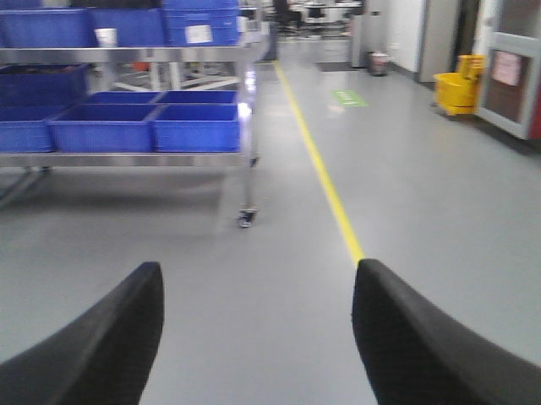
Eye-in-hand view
Along the viewing direction, how far away is the surface at (x=309, y=305) in metres? -> 1.59 metres
Which has more distance from the camera: the surface at (x=464, y=185) or the surface at (x=150, y=393)? -> The surface at (x=464, y=185)
Which is nearer to us in this shot, the surface at (x=247, y=383) or the surface at (x=189, y=24)? -> The surface at (x=247, y=383)
does the camera sit more than 0.9 metres from the surface at (x=257, y=391) -> Yes
3 metres — is the surface at (x=240, y=391) closer than that to the camera? -> Yes
